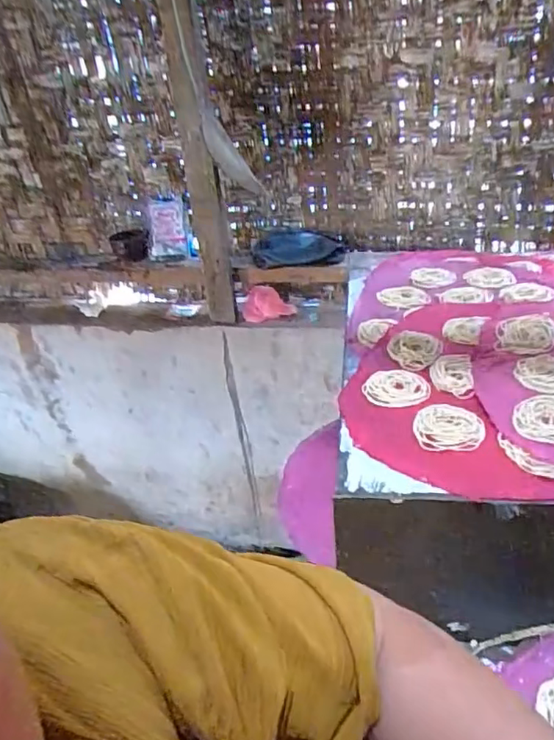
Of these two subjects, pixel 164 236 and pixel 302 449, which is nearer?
pixel 302 449

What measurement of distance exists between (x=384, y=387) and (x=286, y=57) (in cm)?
80.2

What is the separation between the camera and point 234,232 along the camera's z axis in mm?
1347

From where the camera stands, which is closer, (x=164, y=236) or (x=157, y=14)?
(x=157, y=14)

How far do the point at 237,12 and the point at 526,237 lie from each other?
74.0 cm

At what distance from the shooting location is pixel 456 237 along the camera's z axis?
126.8 centimetres

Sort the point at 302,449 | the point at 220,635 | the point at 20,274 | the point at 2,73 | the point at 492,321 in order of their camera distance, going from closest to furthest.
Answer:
the point at 220,635 < the point at 492,321 < the point at 302,449 < the point at 2,73 < the point at 20,274

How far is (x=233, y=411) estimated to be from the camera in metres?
1.430

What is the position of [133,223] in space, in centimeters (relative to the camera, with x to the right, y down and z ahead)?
(-33.3, -33.8, 132.2)

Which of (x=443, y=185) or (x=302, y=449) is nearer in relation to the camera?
(x=302, y=449)

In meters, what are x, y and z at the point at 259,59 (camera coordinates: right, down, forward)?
(-0.035, -0.624, 1.151)

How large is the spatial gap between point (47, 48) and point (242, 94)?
39.8cm

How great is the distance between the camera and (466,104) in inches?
44.94

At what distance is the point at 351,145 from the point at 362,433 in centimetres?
81.1

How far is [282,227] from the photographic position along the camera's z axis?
1.312m

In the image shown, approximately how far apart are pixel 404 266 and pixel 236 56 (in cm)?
57.4

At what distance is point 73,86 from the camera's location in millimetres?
1180

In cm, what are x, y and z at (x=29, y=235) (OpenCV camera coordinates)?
(-57.4, -31.3, 132.6)

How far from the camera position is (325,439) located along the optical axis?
0.968 m

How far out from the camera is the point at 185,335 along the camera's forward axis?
1.336 metres

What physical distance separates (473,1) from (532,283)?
0.584m

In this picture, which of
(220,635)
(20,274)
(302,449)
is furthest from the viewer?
(20,274)

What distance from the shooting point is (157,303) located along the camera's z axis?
1.434 m
